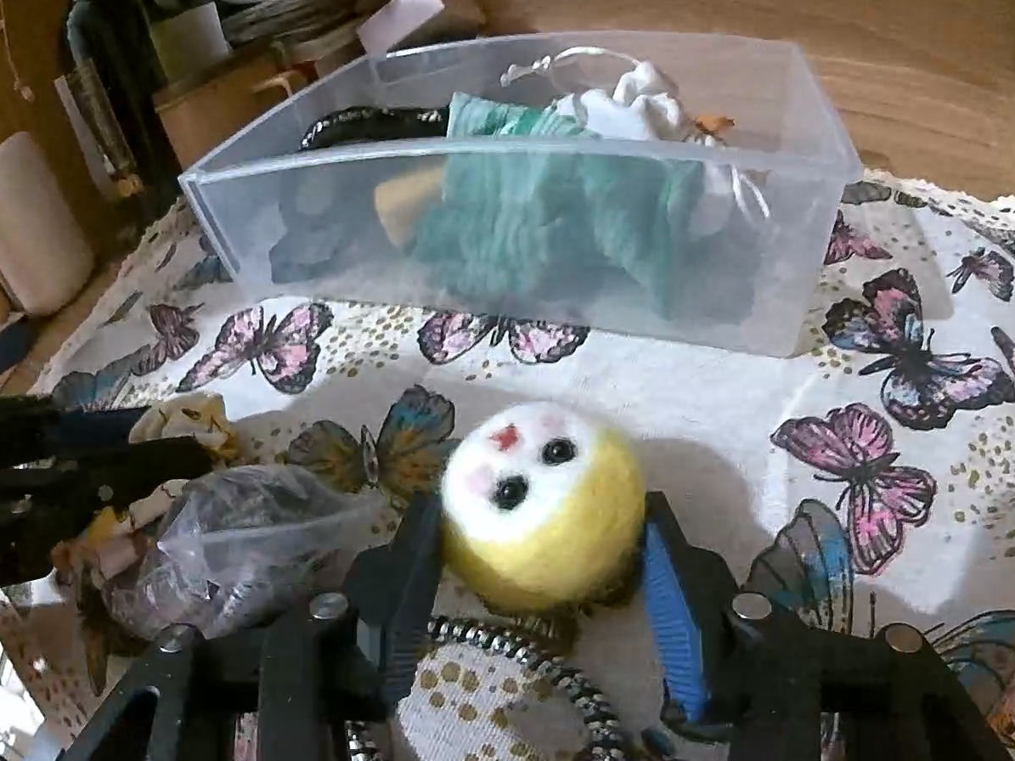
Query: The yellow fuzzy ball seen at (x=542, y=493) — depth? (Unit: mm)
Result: 102 millimetres.
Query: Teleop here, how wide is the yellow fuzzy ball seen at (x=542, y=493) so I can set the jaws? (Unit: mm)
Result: 42 millimetres.
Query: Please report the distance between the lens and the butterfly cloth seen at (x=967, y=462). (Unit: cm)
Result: 12.0 centimetres.
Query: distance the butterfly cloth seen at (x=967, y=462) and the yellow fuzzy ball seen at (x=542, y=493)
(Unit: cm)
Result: 13.3 centimetres.
